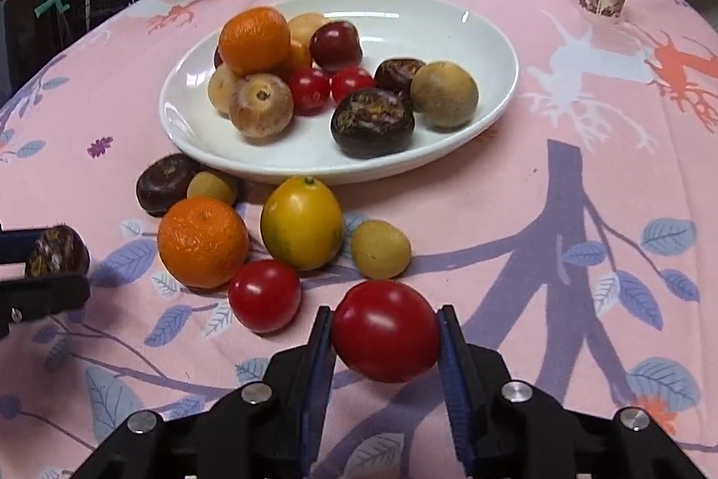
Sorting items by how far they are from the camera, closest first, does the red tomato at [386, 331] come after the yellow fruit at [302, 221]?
no
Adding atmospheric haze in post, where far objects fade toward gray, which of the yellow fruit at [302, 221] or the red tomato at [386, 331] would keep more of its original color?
the red tomato
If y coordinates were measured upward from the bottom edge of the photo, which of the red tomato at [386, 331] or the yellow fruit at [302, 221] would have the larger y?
the yellow fruit
